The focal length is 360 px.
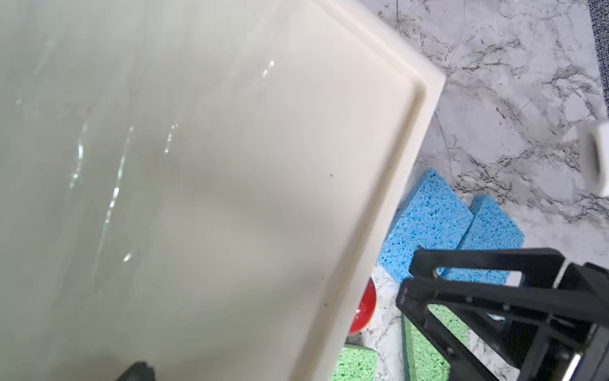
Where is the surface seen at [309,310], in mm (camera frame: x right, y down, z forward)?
(1, 35, 116)

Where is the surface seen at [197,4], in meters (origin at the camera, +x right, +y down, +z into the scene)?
(-0.034, -0.055, 0.110)

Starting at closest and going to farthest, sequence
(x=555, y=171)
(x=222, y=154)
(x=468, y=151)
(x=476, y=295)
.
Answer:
(x=222, y=154) < (x=476, y=295) < (x=468, y=151) < (x=555, y=171)

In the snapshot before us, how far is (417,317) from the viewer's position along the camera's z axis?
18.6cm

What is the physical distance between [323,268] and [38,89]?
94mm

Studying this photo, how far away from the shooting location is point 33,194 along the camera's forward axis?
88 millimetres

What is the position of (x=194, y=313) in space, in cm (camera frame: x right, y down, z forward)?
(-3.1, 3.2, 10.1)

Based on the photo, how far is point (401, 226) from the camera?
381 millimetres

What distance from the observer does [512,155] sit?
475 mm

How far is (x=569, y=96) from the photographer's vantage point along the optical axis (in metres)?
0.534

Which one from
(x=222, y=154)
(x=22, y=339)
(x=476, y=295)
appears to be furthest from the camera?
(x=476, y=295)

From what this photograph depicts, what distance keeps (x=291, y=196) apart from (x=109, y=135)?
0.056 m

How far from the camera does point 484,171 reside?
0.452m

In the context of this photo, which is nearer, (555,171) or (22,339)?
(22,339)

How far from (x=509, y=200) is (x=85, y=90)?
1.589ft

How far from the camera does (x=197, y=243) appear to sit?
10.4 centimetres

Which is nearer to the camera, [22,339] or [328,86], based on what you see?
[22,339]

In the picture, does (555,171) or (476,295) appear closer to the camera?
(476,295)

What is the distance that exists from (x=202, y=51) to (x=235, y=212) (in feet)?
0.157

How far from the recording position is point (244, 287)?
0.108 m

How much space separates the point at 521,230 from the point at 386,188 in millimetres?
389

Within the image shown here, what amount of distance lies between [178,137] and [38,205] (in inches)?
1.50

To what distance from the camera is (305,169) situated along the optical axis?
0.396ft
